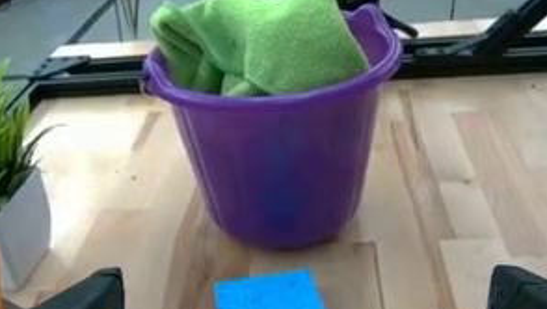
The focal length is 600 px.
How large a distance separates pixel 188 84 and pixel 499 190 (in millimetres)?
251

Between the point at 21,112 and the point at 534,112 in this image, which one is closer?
the point at 21,112

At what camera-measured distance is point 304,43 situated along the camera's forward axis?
1.170 ft

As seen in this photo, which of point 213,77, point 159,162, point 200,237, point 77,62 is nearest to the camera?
point 213,77

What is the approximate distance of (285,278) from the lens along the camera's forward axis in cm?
37.6

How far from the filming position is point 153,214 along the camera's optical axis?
1.562ft

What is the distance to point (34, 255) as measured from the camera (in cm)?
42.0

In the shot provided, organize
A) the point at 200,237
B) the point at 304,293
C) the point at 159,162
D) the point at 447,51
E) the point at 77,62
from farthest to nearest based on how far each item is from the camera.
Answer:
the point at 77,62, the point at 447,51, the point at 159,162, the point at 200,237, the point at 304,293

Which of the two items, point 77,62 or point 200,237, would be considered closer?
point 200,237

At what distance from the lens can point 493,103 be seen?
59.5cm

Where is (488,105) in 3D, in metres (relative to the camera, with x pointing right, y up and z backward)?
(0.207, 0.047, -0.592)

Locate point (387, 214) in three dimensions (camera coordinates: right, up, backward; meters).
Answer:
(0.085, -0.046, -0.452)

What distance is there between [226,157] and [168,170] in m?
0.183

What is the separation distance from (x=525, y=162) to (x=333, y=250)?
0.191m

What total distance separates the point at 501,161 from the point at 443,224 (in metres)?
0.103

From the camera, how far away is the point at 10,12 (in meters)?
4.132

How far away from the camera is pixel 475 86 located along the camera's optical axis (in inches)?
24.84

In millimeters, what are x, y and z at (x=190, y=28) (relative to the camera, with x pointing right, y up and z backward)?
(-54, 81, -393)

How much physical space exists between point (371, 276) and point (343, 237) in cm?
4.5

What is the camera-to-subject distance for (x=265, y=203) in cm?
38.7

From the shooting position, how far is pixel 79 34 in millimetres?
3452

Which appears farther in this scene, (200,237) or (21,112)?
(200,237)
